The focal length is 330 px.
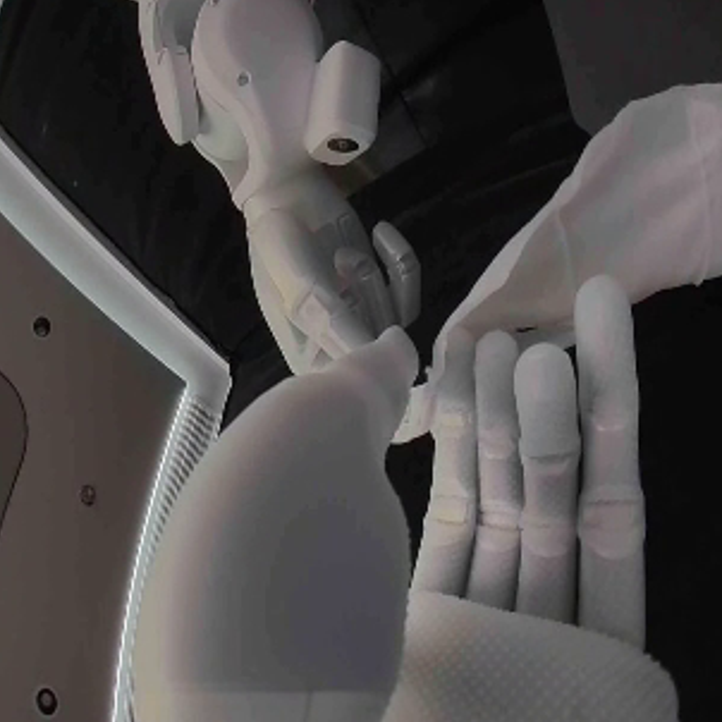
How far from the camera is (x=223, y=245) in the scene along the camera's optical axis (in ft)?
4.15

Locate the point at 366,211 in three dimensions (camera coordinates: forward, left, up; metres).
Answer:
(1.177, -0.016, 0.443)

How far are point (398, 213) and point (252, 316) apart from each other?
76.1cm

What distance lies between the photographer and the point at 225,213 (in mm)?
1173

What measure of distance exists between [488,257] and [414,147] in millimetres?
436

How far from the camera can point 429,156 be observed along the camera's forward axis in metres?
1.02

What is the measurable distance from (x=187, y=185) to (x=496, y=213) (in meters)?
1.07

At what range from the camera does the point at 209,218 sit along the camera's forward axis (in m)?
1.19

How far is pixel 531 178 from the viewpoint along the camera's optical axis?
31.99 inches

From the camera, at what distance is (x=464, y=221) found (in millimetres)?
920

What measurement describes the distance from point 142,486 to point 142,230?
870 mm

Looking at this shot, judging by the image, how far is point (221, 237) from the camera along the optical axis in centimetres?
124.1

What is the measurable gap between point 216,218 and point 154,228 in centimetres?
32.0

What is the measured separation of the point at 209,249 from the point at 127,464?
2.576 ft

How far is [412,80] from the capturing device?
34.74 inches

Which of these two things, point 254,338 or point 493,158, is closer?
point 493,158

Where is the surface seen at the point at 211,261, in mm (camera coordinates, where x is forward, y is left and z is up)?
(1319, 634, 353)

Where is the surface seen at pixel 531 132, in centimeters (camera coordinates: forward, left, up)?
(86.2, -50.5, 59.7)

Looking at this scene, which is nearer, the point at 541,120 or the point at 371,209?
the point at 541,120

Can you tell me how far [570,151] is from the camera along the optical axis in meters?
0.75

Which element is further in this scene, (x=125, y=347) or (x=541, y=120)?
(x=125, y=347)
